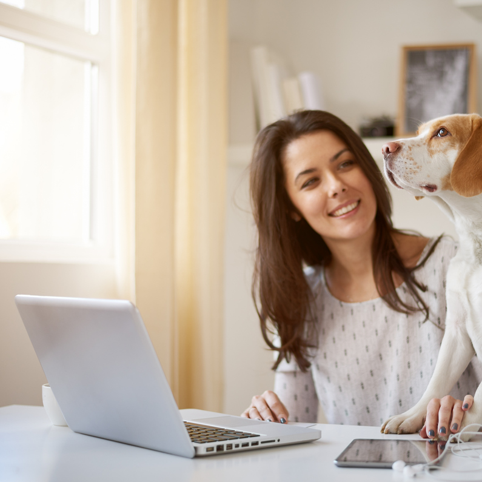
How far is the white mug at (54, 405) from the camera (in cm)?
106.2
